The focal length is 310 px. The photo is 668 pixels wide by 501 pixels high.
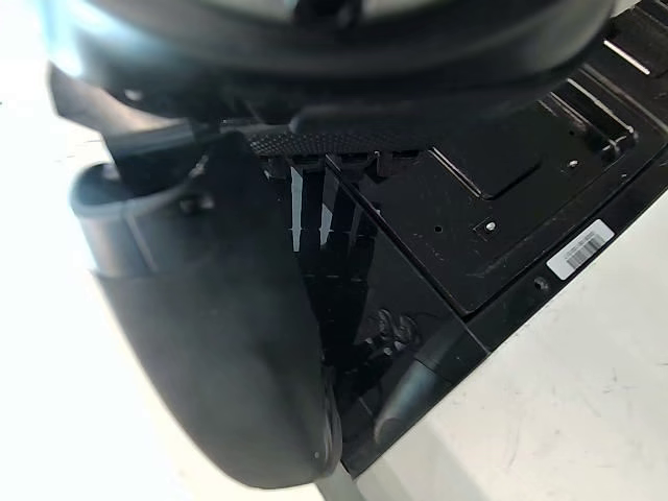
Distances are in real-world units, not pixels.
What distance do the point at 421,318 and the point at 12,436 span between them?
0.580ft

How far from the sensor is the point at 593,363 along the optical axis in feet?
0.565

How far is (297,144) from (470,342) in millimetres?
147

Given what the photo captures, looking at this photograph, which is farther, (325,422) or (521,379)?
(521,379)

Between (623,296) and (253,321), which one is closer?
(253,321)

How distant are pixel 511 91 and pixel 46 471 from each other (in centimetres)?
18.6

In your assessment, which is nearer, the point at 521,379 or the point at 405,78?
the point at 405,78

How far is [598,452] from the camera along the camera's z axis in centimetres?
15.3

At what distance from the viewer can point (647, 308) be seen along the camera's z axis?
18.9cm

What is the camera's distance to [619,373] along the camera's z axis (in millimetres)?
171

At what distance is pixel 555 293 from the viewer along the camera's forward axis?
190 mm

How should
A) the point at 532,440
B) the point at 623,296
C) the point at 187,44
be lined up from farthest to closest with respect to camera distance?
1. the point at 623,296
2. the point at 532,440
3. the point at 187,44

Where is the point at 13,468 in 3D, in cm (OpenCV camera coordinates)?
(-12.3, 8.1, 11.3)

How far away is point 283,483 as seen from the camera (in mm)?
69

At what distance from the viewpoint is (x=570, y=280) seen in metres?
0.195

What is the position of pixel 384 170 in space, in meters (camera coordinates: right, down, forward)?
(0.024, -0.045, 0.170)

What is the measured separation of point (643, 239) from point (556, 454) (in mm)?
159

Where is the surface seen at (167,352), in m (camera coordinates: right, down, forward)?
(-0.026, 0.015, 0.047)

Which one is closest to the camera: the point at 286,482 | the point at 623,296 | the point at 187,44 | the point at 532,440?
the point at 187,44

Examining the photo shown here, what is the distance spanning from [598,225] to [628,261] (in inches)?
1.13

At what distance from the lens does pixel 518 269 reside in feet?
0.634

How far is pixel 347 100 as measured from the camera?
5.1 centimetres

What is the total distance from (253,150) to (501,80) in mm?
43
